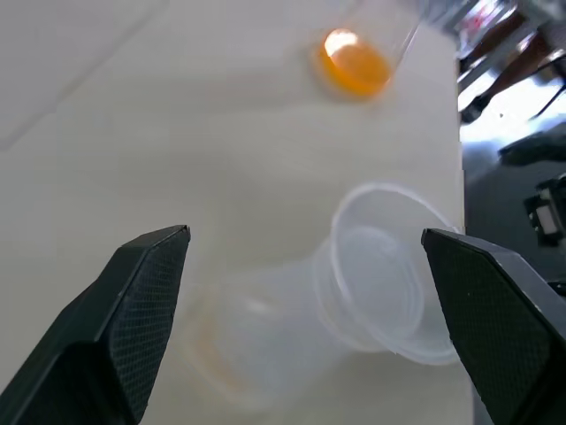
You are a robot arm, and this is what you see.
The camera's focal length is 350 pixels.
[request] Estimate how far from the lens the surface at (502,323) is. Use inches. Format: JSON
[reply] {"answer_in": 2.6}
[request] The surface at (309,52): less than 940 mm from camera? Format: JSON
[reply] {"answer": true}
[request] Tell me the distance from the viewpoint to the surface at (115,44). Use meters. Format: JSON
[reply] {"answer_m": 0.286}
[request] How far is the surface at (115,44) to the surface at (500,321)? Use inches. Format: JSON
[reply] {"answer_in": 12.8}
